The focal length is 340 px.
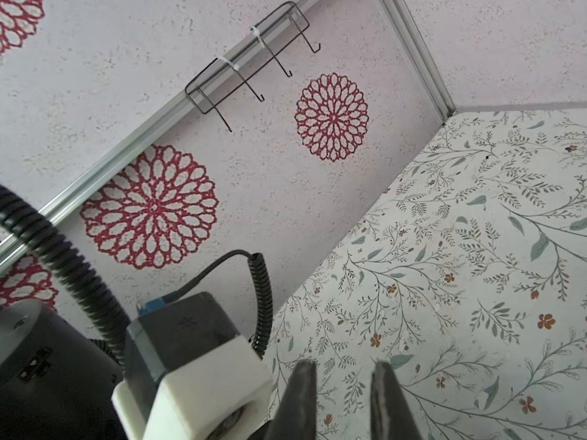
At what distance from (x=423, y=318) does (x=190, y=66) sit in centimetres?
52.9

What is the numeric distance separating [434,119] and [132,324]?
805 mm

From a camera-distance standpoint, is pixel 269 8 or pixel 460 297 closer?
pixel 460 297

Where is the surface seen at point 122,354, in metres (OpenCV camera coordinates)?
(-0.064, 0.048, 0.146)

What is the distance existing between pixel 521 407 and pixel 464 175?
0.35 m

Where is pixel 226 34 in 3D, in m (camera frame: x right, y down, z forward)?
(-0.114, -0.310, 0.599)

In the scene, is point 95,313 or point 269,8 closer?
point 95,313

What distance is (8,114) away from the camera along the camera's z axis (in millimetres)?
544

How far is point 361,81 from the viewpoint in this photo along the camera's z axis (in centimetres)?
69.5

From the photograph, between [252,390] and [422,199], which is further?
[422,199]

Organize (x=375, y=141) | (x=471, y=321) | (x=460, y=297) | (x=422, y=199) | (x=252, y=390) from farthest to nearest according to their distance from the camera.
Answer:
(x=375, y=141) > (x=422, y=199) > (x=460, y=297) > (x=471, y=321) > (x=252, y=390)

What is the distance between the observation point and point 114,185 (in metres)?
0.61

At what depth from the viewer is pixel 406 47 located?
0.70 metres

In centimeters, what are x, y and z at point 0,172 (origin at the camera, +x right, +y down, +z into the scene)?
(-41.9, -6.8, 56.0)

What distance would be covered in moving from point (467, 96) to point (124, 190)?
2.308ft

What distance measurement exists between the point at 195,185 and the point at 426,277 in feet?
1.40

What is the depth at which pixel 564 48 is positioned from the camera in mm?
450

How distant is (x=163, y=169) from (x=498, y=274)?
0.55 m

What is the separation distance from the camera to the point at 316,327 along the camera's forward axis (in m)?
0.56

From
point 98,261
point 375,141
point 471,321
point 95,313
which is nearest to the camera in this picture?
point 95,313

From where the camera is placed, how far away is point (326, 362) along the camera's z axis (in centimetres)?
49.7

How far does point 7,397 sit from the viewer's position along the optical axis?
6.74 inches

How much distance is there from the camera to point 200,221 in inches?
26.15
